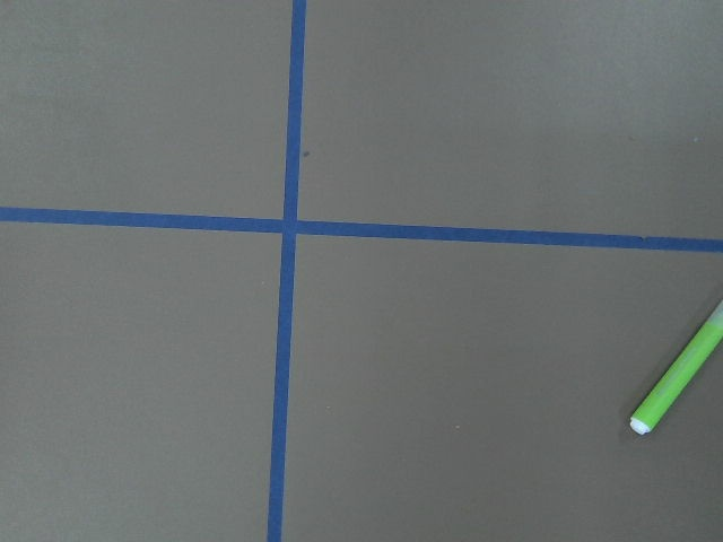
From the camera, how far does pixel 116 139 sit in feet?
1.27

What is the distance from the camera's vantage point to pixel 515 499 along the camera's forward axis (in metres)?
0.39

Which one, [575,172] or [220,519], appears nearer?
[220,519]

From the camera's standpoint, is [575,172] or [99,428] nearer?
[99,428]

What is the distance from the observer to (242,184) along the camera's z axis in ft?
1.28

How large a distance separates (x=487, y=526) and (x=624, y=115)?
32.9 cm

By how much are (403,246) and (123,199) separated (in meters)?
0.21

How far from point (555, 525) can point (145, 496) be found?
299mm

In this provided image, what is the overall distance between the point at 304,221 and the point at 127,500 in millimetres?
237

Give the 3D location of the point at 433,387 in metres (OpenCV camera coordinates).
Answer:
(0.053, 0.085, 0.388)

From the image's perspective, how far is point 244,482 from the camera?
377 millimetres

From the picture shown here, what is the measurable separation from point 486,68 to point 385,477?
31.7 cm

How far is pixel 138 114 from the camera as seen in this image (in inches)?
15.27

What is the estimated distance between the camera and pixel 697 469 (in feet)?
1.29

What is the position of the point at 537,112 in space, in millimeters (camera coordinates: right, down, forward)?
(135, -124, 404)

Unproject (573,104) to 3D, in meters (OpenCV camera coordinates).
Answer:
(0.164, -0.131, 0.406)

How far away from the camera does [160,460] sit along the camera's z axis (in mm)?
375

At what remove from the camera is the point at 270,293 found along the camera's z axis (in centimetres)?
38.6

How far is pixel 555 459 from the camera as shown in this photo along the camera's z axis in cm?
39.0

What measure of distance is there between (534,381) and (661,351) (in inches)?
3.98
